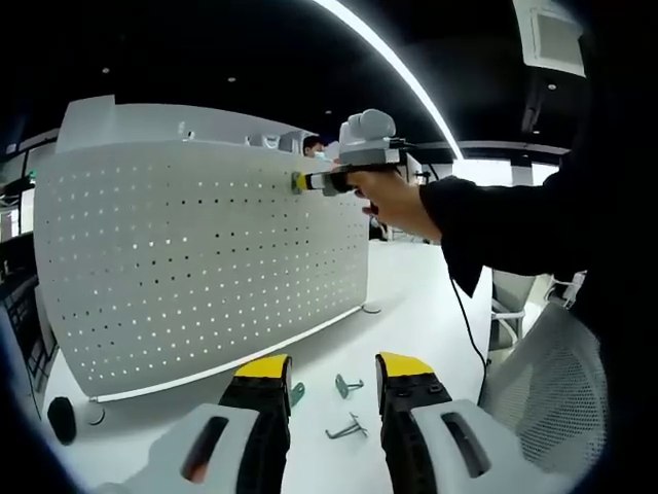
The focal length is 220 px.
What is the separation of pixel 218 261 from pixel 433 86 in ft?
11.286

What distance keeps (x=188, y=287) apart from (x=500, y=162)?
6215 mm

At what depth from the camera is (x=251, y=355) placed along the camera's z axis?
1.172ft

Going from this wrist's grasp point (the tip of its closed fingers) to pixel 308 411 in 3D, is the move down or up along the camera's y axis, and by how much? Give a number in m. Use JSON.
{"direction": "down", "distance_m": 0.166}

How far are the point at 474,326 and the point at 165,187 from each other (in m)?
0.673

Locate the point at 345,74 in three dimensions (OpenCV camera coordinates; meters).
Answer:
(0.190, -2.279, 2.090)

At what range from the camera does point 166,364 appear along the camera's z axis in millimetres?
232

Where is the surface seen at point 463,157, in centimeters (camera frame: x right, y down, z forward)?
(338.1, -244.3, 445.5)

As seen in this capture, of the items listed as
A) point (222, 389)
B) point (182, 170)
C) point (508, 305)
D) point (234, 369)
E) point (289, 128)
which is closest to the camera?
point (182, 170)

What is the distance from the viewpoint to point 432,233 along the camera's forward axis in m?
0.251

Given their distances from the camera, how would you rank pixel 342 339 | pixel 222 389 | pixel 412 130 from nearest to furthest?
pixel 222 389 < pixel 342 339 < pixel 412 130

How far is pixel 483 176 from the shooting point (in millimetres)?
4196

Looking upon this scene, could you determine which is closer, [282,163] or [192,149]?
[192,149]

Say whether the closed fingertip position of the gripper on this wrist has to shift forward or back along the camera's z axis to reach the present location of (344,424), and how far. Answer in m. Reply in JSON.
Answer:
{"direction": "forward", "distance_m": 0.094}

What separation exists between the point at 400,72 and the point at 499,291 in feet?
7.554

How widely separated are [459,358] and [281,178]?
471 mm

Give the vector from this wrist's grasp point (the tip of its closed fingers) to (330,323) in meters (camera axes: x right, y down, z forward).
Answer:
(0.001, 0.118, 0.384)

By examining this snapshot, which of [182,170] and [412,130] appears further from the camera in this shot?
[412,130]

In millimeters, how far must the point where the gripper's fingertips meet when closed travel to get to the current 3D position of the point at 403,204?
191

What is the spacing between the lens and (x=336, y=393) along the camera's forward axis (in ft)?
0.916

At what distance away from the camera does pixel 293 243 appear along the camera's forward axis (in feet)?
1.310

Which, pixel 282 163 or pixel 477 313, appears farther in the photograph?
pixel 477 313

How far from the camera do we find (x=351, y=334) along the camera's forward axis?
0.453 metres

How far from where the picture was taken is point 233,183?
298mm

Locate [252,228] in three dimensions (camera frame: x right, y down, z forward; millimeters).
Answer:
(-126, -39, 334)

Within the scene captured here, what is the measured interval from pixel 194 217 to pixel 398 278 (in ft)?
2.587

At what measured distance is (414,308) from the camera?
578mm
